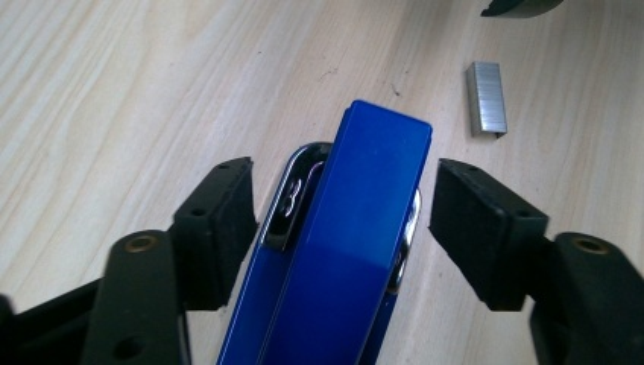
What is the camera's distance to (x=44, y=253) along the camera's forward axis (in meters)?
0.129

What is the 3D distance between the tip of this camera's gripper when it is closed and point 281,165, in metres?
0.043

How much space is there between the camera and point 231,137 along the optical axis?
5.74 inches

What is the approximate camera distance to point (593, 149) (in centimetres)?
15.4

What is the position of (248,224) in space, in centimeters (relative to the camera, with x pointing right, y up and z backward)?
(-2.1, -1.2, -9.3)

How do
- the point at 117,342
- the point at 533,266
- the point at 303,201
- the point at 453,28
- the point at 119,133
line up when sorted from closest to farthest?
the point at 117,342 < the point at 533,266 < the point at 303,201 < the point at 119,133 < the point at 453,28

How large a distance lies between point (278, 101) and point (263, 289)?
0.272 feet

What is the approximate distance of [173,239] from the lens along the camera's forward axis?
6.9 cm

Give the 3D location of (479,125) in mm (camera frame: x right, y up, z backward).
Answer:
(70, 26, -147)

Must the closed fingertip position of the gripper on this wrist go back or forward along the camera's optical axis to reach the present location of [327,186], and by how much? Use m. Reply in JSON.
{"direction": "back", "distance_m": 0.031}

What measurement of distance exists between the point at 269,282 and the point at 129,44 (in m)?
0.130

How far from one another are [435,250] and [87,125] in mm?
160

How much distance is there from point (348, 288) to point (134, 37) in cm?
15.7

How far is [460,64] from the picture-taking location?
0.534ft

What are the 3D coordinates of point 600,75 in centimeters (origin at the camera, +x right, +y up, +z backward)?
(14.2, 5.5, -16.6)

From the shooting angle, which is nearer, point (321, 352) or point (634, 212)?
point (321, 352)

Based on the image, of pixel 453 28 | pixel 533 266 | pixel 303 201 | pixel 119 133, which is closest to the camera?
pixel 533 266

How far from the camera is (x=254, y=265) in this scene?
0.120 meters

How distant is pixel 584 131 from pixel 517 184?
4.7cm

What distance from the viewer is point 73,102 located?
14.6 centimetres

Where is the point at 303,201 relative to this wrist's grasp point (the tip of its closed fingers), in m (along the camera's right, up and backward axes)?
(-0.017, -0.005, -0.010)

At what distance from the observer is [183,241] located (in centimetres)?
6.9

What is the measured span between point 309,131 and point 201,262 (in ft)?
0.296

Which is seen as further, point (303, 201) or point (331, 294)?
point (303, 201)

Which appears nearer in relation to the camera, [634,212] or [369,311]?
[369,311]

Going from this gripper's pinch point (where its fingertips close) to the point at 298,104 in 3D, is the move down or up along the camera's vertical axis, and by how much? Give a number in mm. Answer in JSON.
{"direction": "up", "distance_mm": 38}

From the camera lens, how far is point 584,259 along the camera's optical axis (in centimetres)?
6.1
